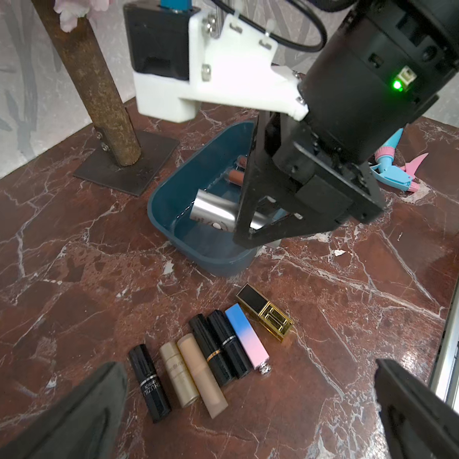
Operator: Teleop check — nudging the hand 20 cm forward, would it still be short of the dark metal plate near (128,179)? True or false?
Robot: true
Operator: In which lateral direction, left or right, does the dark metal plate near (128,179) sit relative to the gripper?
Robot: left
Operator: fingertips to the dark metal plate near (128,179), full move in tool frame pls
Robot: 21.2 cm left, 4.7 cm down, 38.3 cm forward
